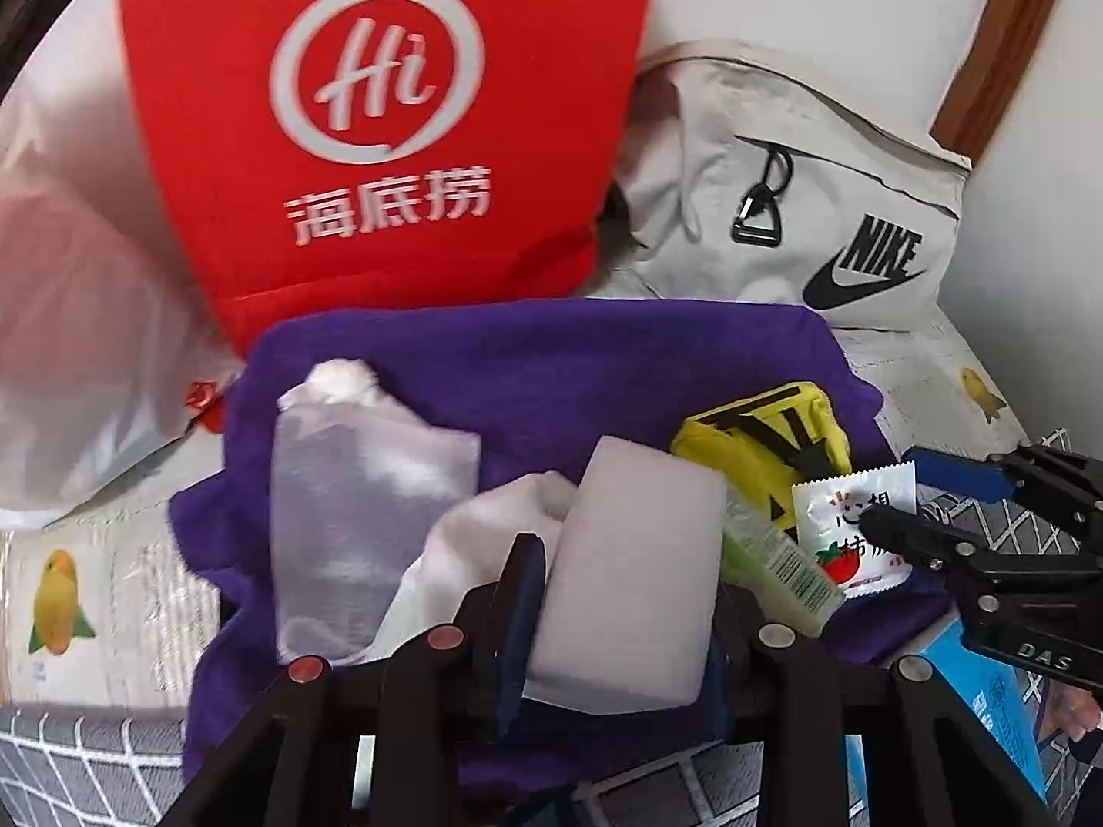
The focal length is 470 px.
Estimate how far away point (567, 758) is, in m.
0.13
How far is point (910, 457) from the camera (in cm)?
19.3
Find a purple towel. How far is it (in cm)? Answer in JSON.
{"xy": [545, 376], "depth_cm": 24.7}
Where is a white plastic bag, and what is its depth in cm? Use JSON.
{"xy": [361, 481], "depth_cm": 17.7}
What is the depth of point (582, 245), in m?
0.25
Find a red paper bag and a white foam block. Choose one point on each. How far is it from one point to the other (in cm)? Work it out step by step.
Red paper bag: pixel (378, 92), depth ≈ 13.5 cm
White foam block: pixel (622, 637), depth ≈ 8.9 cm
Gap in the image plane ≈ 19.8 cm
Depth gap = 13.5 - 8.9 = 4.6 cm
Total distance = sqrt(gap in the image plane^2 + depth gap^2) = sqrt(19.8^2 + 4.6^2) = 20.3 cm
